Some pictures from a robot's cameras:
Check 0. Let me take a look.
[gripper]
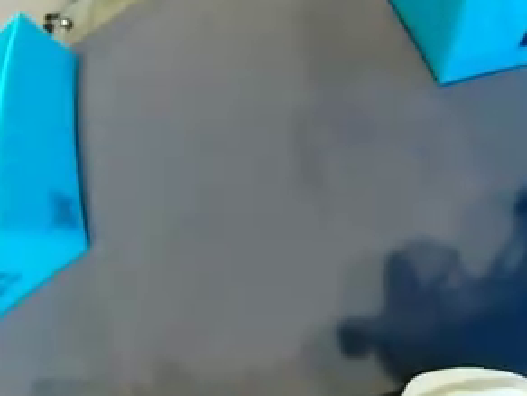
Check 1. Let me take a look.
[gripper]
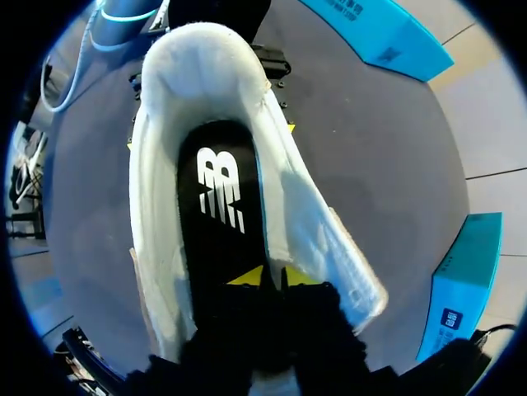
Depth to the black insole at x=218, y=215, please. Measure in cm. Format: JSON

{"value_cm": 11.0}

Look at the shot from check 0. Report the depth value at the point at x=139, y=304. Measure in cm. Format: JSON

{"value_cm": 37.3}

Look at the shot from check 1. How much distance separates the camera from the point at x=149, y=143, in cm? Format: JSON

{"value_cm": 6.4}

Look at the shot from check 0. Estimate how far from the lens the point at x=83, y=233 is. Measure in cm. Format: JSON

{"value_cm": 40.6}

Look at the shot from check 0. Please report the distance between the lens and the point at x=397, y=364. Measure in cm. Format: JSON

{"value_cm": 28.5}

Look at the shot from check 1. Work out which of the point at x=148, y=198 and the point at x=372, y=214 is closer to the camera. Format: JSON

{"value": "point at x=148, y=198"}

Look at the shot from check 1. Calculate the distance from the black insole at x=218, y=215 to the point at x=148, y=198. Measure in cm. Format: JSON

{"value_cm": 5.1}

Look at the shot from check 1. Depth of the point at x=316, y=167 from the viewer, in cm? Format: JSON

{"value_cm": 16.6}

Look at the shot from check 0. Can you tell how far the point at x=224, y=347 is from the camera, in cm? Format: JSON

{"value_cm": 33.5}

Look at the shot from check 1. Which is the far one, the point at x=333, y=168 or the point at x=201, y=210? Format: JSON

{"value": "point at x=333, y=168"}

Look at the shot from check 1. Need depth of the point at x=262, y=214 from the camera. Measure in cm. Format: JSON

{"value_cm": 11.2}

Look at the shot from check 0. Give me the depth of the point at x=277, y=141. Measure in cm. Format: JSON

{"value_cm": 36.7}

